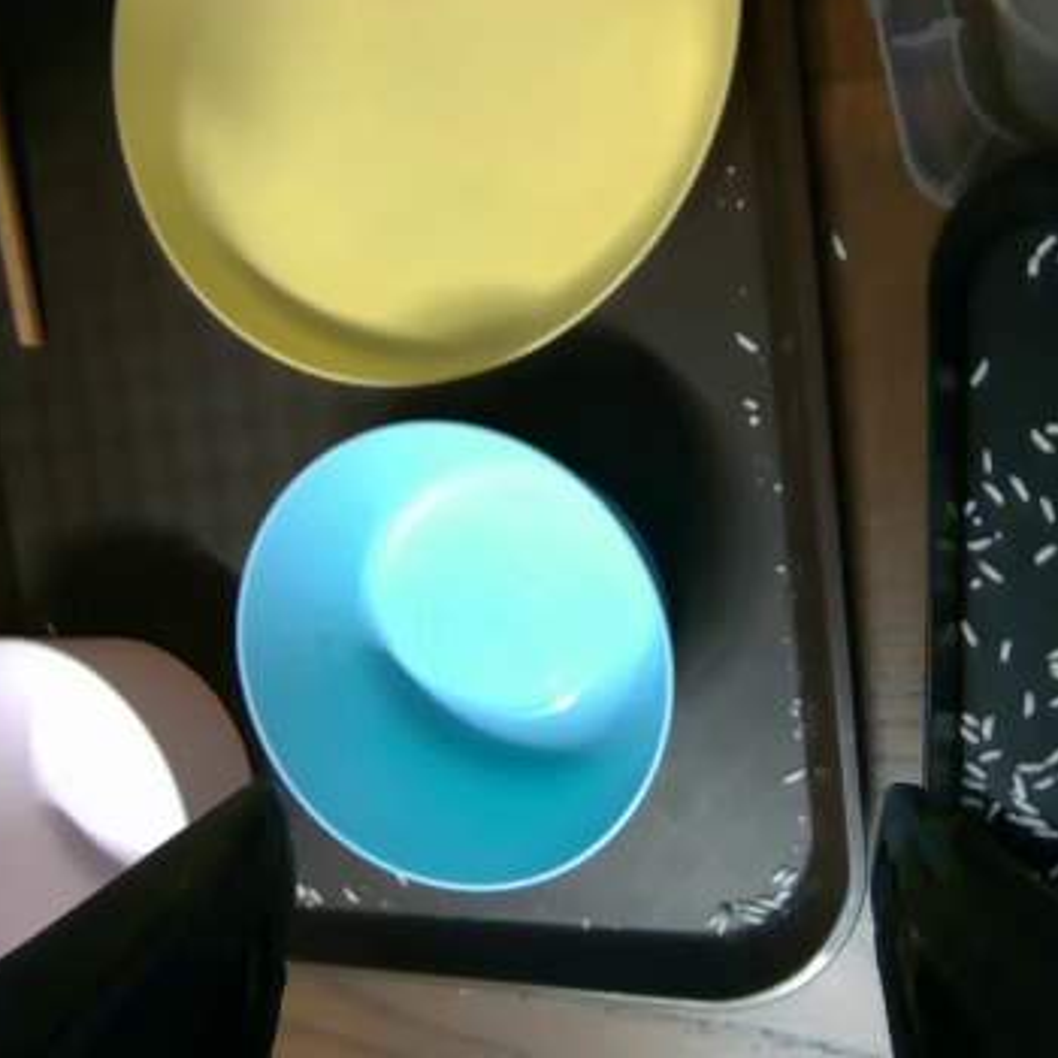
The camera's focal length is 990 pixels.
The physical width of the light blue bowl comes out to 12.1 centimetres.
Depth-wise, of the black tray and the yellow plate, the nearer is the black tray.
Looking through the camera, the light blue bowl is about 29.2 centimetres away.
